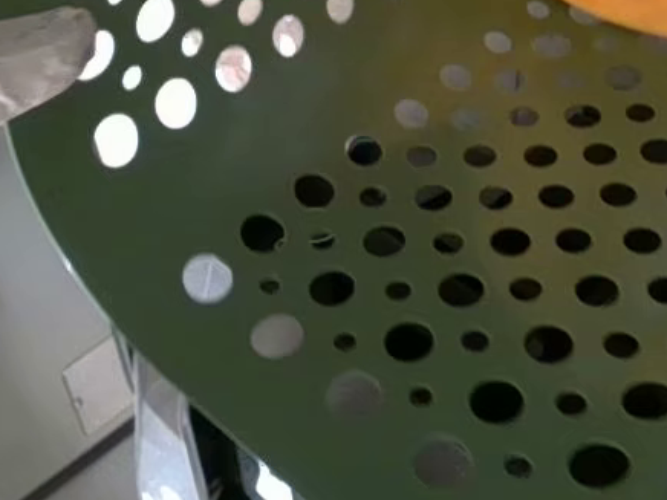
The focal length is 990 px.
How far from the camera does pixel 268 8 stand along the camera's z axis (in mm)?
409

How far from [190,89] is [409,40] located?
0.12m

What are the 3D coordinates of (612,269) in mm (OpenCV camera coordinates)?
(102, 6, 379)

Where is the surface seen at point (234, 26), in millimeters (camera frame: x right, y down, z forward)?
(-41, -93, 401)

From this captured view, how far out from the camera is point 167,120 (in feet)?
1.28

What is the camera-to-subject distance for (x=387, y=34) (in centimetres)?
45.1

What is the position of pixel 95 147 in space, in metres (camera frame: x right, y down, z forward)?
(-0.089, -0.039, 0.363)

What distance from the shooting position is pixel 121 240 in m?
0.37

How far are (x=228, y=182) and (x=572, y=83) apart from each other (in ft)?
0.54

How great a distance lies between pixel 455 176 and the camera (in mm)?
424

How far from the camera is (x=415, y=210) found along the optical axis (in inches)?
16.30

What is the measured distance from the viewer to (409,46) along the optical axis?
1.495 ft

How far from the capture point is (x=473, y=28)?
18.45 inches

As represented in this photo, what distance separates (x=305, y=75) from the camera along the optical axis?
0.43 metres
